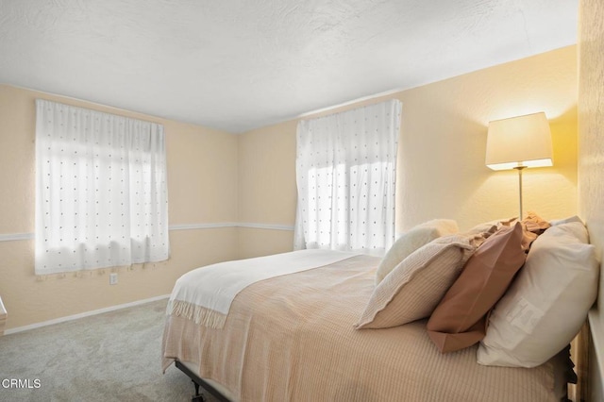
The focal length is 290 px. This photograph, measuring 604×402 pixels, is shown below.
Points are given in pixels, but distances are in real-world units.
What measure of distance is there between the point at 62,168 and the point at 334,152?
115 inches

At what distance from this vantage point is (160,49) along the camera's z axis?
7.22 ft

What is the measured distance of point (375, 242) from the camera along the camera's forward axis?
3.11 meters

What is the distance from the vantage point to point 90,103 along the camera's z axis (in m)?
3.31

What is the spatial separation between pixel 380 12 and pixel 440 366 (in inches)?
75.5

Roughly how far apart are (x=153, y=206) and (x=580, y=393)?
13.1 ft

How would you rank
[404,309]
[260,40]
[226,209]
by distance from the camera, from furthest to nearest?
[226,209], [260,40], [404,309]

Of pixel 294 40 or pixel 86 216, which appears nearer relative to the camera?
pixel 294 40

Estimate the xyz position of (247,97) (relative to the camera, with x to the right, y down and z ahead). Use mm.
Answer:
(-595, -1133, 3227)

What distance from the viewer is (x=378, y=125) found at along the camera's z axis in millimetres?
3141

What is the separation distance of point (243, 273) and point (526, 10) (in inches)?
94.9

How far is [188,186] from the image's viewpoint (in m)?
4.20

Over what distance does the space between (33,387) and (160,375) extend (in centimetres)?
78

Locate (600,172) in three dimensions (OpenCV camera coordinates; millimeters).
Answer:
(755, -73, 744)

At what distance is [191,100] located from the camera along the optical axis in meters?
3.30

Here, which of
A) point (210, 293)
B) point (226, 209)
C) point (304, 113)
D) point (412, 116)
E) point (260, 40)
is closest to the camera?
point (210, 293)

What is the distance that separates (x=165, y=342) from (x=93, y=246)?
6.54 feet

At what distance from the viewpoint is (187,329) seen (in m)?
1.80

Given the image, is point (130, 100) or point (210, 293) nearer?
point (210, 293)

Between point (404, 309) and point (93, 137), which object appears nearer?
point (404, 309)

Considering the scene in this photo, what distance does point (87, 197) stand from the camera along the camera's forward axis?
3.23 metres

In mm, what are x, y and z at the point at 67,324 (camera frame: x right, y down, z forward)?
(-2405, 1263, 3018)

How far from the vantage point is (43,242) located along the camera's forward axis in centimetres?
295
